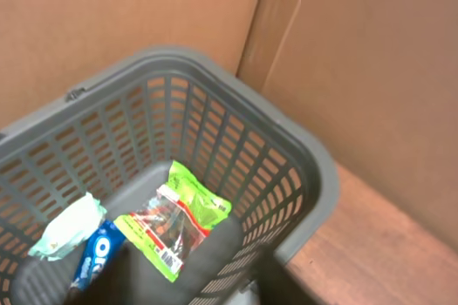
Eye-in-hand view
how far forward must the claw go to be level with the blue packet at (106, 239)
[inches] Approximately 11.2 inches
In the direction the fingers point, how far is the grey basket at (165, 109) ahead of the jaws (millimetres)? Approximately 358 millimetres
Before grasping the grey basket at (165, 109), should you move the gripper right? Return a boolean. False
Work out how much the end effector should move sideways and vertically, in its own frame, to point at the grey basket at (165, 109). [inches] Left: 1.5 inches / down: 2.1 inches
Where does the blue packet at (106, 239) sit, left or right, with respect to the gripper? Left
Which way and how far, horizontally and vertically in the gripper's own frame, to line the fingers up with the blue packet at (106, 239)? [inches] Left: 5.4 inches / down: 9.9 inches
